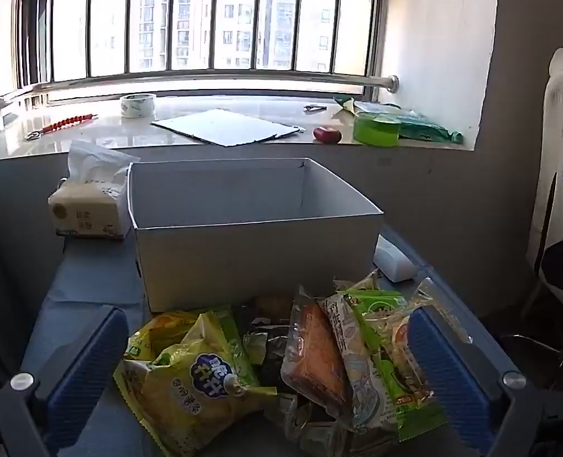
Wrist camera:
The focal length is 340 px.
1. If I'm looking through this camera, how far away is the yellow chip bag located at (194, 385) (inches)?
9.7 in
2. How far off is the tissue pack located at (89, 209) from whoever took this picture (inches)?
18.7 in
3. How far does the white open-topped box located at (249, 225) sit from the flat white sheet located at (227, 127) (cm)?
38.9 cm
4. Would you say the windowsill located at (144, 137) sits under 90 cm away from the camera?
yes
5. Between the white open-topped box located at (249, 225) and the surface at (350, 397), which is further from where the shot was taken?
the white open-topped box located at (249, 225)
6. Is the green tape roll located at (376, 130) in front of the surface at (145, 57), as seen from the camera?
yes
